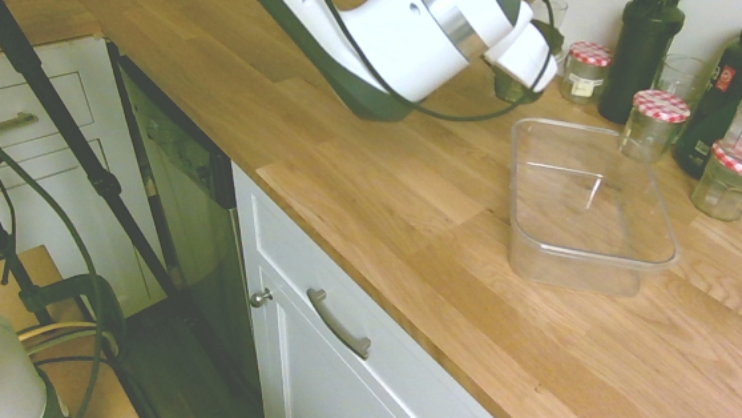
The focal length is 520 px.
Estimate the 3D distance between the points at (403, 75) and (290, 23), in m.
0.10
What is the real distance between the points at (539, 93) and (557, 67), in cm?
11.9
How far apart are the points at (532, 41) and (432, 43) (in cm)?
15.2
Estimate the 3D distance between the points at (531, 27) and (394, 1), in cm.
16.7
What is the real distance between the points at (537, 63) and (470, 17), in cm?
15.6
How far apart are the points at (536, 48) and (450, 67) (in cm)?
13.7
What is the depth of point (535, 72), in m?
0.53
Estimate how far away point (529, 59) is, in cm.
51.8
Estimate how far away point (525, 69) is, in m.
0.52
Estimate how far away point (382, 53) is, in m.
0.41
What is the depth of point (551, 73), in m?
0.54
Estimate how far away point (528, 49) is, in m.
0.51
